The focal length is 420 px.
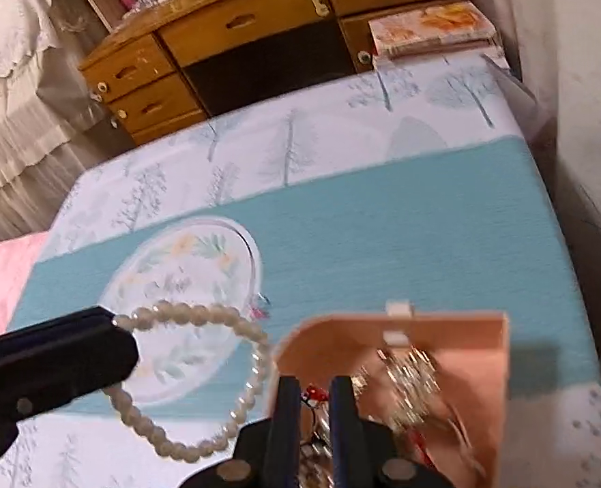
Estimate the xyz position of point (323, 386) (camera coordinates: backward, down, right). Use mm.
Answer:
(-263, 93, 15)

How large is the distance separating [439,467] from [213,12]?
1.153m

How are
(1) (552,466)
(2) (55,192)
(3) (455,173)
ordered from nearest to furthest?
1. (1) (552,466)
2. (3) (455,173)
3. (2) (55,192)

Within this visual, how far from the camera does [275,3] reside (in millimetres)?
963

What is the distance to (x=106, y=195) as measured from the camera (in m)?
0.576

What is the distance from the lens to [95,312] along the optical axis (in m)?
0.119

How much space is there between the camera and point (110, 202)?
1.824 feet

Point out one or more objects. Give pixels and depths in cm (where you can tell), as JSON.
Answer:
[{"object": "red bead", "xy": [313, 393]}, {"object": "open peach-coloured jewelry box", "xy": [475, 356], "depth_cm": 23.5}, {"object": "pearl bracelet", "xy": [202, 376]}, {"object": "worktop", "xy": [414, 219], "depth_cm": 32.6}]

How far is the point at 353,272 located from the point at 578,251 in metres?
0.336

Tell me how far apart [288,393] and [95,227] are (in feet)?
1.686

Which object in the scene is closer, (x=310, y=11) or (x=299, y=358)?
(x=299, y=358)

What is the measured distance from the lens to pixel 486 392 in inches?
8.64

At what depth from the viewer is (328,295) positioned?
312mm

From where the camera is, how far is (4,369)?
92 millimetres

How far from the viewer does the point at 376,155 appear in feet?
1.288

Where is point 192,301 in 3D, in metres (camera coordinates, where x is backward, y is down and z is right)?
(-0.364, 0.051, -0.097)

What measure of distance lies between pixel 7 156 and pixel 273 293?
5.332ft

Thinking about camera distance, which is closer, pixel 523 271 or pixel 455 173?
pixel 523 271
